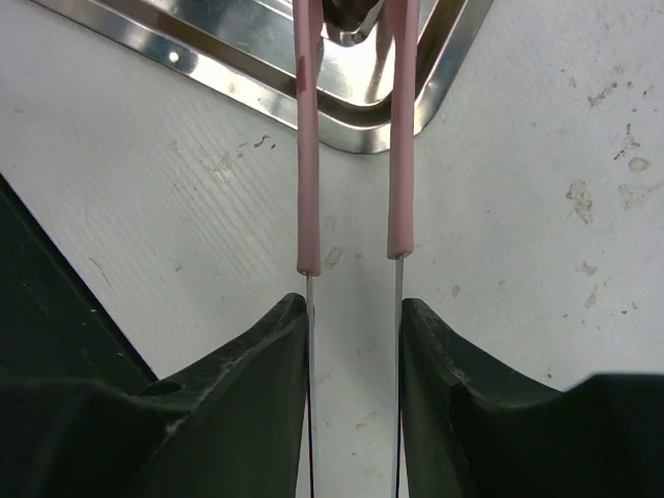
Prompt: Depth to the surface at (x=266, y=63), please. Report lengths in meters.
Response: 0.197

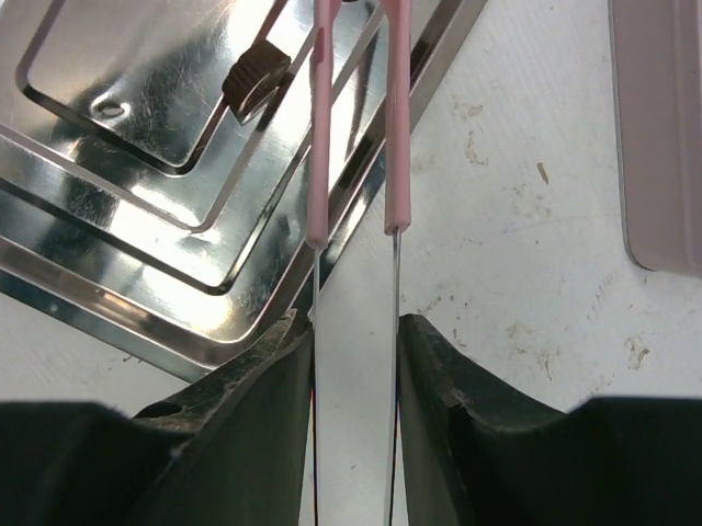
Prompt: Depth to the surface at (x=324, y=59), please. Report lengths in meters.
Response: 0.145

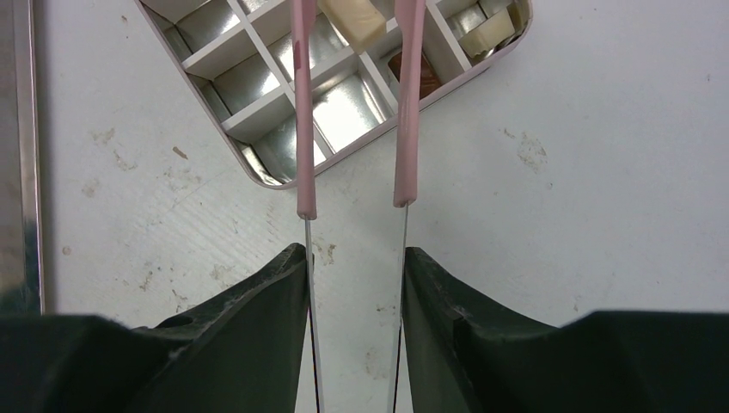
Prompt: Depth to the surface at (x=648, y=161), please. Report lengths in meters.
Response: 0.262

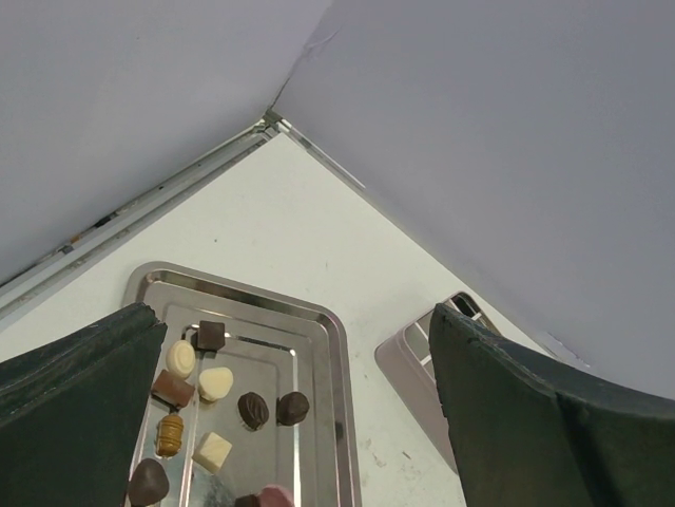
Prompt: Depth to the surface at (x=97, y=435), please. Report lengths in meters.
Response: 0.101

